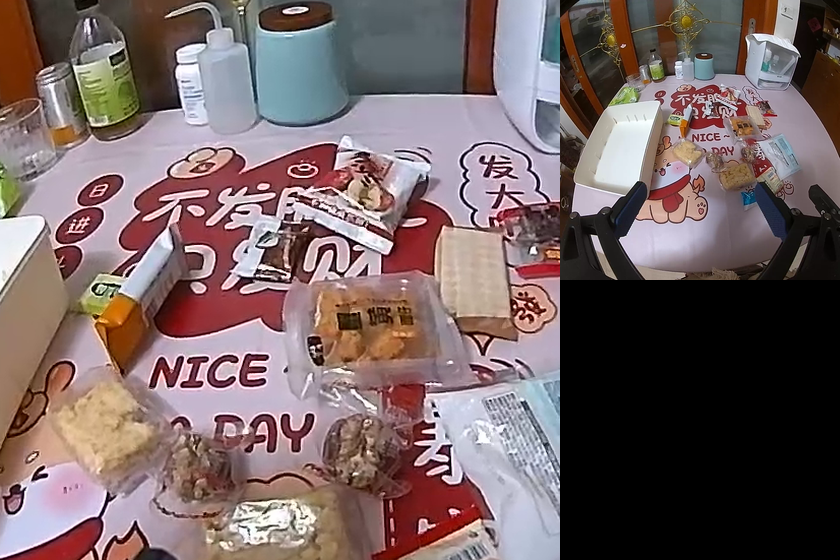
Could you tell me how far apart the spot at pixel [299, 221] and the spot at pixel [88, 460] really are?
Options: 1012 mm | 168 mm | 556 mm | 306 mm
306 mm
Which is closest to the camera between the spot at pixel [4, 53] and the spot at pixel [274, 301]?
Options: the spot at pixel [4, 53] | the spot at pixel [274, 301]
the spot at pixel [274, 301]
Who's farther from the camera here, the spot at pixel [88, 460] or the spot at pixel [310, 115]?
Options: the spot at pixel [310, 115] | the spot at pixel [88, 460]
the spot at pixel [310, 115]
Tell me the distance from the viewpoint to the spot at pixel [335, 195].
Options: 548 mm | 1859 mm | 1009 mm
548 mm
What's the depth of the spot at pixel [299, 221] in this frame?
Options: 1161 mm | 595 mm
595 mm
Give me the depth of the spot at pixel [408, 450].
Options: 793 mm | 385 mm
385 mm
